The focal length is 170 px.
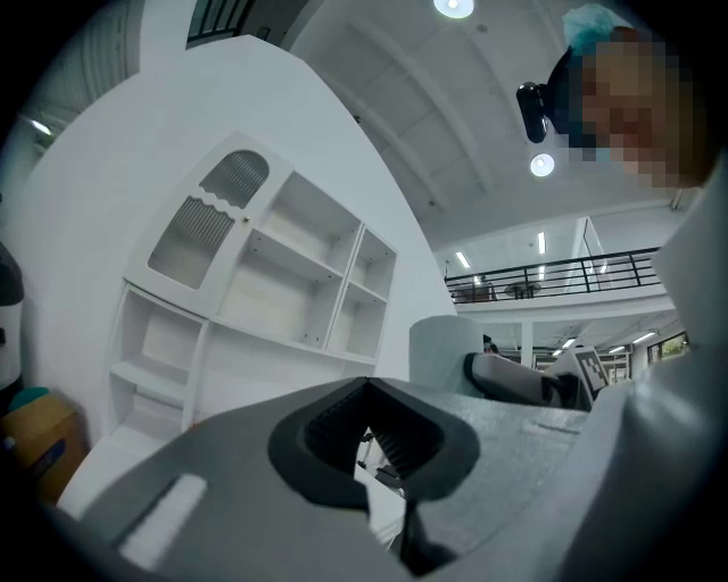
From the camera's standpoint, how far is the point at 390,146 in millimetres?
3471

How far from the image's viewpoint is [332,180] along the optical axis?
3.362 ft

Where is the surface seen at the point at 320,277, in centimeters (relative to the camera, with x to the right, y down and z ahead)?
(-20.7, -6.0, 77.1)

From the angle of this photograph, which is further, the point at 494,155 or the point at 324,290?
the point at 494,155

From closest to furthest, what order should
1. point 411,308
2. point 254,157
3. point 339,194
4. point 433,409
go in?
point 433,409, point 254,157, point 339,194, point 411,308

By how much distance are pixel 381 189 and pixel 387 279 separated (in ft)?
3.073

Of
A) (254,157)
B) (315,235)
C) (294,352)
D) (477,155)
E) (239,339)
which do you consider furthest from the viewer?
(477,155)

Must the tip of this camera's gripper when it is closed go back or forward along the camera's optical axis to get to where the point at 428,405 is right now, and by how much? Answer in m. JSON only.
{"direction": "back", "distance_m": 0.041}

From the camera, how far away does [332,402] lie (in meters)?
0.075

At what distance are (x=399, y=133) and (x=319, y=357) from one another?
15.719ft

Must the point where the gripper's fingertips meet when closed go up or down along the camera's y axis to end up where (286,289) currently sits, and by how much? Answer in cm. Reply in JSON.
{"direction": "up", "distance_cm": 6.1}

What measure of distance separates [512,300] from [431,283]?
2.586m

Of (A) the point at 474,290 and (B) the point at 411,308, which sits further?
(A) the point at 474,290

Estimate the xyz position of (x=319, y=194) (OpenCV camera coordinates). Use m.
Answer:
(-0.206, -0.428, 0.692)

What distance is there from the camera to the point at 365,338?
0.865 metres

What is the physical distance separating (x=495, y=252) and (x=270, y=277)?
5972 mm

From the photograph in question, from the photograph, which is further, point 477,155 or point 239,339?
point 477,155

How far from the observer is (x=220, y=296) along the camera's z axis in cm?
40.2

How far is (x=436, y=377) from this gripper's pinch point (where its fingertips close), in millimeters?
54

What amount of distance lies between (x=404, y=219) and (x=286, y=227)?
1.142m

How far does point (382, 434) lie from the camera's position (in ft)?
0.286

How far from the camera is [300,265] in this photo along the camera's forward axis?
0.689 meters

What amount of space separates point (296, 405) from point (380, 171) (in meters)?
1.782

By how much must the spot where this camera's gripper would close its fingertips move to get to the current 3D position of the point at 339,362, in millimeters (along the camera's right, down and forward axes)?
(-153, 347, 807)

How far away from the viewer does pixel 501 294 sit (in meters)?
3.607

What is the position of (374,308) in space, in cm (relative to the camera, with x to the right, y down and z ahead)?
(5.0, 9.4, 90.8)

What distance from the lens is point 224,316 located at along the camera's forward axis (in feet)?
1.882
